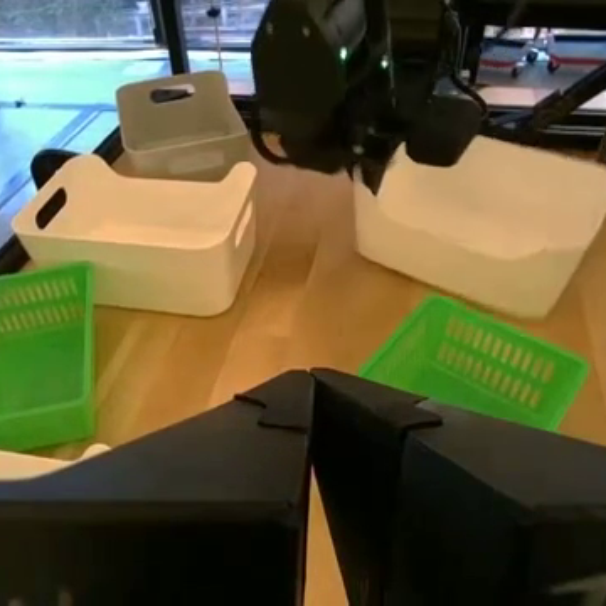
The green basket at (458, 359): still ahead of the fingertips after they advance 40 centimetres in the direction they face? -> no
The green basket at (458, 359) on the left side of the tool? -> no
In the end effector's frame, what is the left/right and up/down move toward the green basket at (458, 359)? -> 14.4 centimetres right, 12.4 centimetres down
